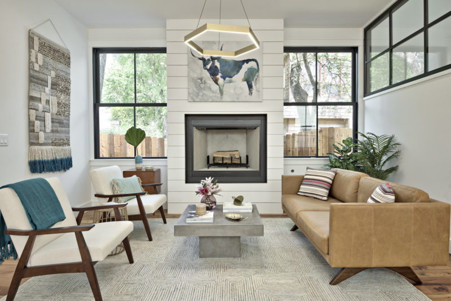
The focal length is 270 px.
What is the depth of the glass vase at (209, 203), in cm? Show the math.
Endpoints: (200, 202), (216, 202)
Physical size ≈ 17.3 cm
Size in pixels = 216 - 200 = 16 px
Distance = focal length · physical size / size in pixels = 270 · 17.3 / 16 = 291.9 cm
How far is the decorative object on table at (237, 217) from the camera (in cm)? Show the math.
Endpoints: (224, 216), (247, 217)
Physical size ≈ 21.4 cm
Size in pixels = √((247 - 224)² + (217 - 216)²) = 23 px
Distance = focal length · physical size / size in pixels = 270 · 21.4 / 23 = 251.2 cm
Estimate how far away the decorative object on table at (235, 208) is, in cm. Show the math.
Endpoints: (222, 207), (252, 207)
Physical size ≈ 32.0 cm
Size in pixels = 252 - 222 = 30 px
Distance = focal length · physical size / size in pixels = 270 · 32.0 / 30 = 288.0 cm
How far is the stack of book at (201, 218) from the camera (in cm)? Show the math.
Endpoints: (185, 218), (213, 218)
Physical size ≈ 26.0 cm
Size in pixels = 213 - 185 = 28 px
Distance = focal length · physical size / size in pixels = 270 · 26.0 / 28 = 250.7 cm
